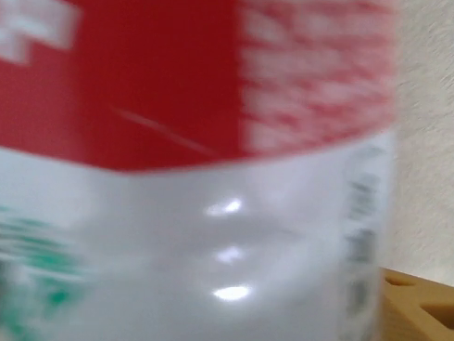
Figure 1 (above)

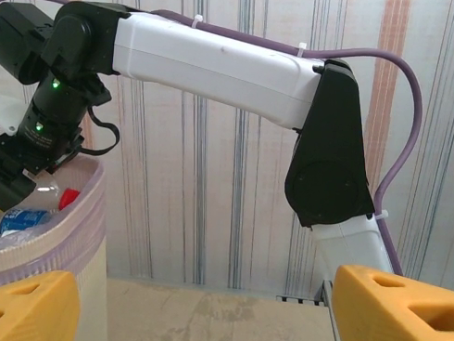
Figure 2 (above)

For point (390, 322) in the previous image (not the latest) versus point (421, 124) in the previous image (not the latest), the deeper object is point (421, 124) in the previous image (not the latest).
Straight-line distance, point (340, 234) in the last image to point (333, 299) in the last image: 238 millimeters.
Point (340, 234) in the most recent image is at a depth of 324 millimeters.
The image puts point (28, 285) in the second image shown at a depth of 81 millimeters.
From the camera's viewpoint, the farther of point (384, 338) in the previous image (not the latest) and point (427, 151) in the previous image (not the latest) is point (427, 151) in the previous image (not the latest).
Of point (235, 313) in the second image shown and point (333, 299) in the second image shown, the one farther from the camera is point (235, 313) in the second image shown.
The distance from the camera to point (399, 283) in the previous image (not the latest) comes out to 83 millimeters.
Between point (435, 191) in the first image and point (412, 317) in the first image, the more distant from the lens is point (435, 191) in the first image.
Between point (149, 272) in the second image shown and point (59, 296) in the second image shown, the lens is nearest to point (59, 296) in the second image shown.
